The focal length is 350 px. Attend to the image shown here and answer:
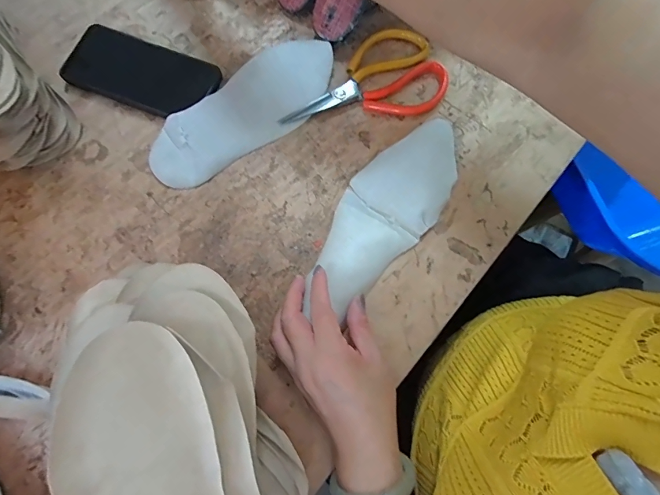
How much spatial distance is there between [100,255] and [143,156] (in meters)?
0.11

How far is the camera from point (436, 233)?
0.36 m

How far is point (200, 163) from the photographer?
37.5cm

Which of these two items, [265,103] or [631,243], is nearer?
[265,103]

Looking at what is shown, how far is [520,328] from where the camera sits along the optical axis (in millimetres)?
338

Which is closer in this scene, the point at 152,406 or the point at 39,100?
the point at 152,406

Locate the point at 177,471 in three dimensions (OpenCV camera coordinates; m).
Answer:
(-0.100, 0.147, 0.232)

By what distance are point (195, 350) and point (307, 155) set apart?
23.0 cm

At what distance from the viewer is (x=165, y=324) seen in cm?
26.0

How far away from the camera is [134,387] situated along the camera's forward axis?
0.24m

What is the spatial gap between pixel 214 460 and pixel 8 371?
9.28 inches

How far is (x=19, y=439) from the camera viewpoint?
0.31 metres

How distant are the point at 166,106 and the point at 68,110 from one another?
108 mm

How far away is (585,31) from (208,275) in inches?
12.31

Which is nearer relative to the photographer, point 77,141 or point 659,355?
point 659,355

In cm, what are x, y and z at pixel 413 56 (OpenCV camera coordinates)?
(9.7, -22.2, 41.2)

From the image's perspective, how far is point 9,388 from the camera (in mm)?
307

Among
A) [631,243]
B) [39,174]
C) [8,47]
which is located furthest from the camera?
[631,243]

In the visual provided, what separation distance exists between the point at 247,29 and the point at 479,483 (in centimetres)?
49.6

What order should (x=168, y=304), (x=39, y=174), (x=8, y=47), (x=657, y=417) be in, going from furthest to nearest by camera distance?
1. (x=39, y=174)
2. (x=8, y=47)
3. (x=168, y=304)
4. (x=657, y=417)

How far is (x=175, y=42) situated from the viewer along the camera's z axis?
1.382 ft

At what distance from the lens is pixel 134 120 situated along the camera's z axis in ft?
1.29

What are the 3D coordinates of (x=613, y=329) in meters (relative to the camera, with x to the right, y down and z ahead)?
(0.171, 0.049, 0.214)
